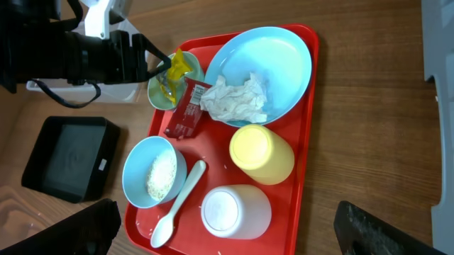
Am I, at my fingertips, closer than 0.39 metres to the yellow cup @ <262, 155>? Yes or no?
Yes.
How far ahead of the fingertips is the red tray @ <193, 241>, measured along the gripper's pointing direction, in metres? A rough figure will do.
0.18 metres from the fingertips.
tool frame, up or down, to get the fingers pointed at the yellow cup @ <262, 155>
It's down in the gripper's frame.
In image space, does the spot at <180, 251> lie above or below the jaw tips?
The spot at <180, 251> appears below the jaw tips in the image.
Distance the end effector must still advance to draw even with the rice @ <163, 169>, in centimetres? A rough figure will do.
It's 27 centimetres.
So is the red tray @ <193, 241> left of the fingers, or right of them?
I'd say left.
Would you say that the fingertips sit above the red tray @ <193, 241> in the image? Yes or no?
Yes.
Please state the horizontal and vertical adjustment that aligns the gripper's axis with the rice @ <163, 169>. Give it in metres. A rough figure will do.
It's 0.11 metres left and 0.17 metres down in the gripper's frame.
